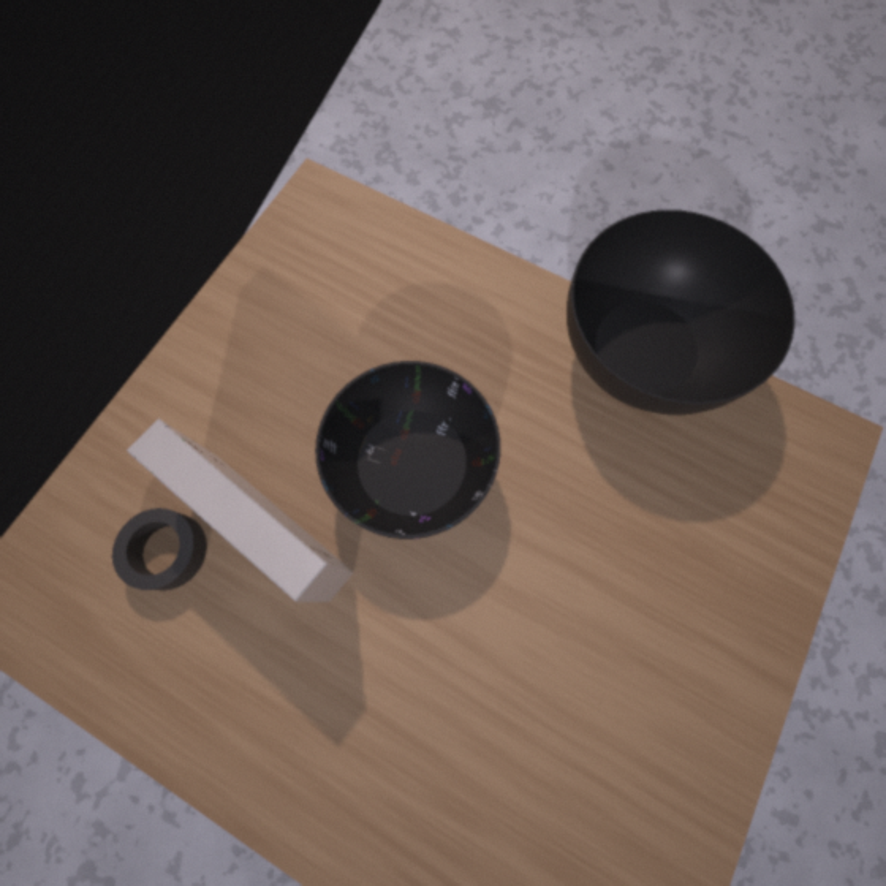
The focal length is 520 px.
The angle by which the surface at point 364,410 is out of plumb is 33°.
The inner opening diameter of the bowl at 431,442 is 10.5 centimeters.
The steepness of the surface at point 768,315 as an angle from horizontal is 79°.
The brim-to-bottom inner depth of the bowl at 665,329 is 5.8 centimeters.
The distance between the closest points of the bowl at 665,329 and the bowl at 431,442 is 6.5 centimeters.
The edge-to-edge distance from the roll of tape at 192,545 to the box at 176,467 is 1.7 centimeters.
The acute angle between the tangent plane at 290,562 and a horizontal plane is 0°.
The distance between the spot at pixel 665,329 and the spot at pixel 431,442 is 18.8 centimeters.
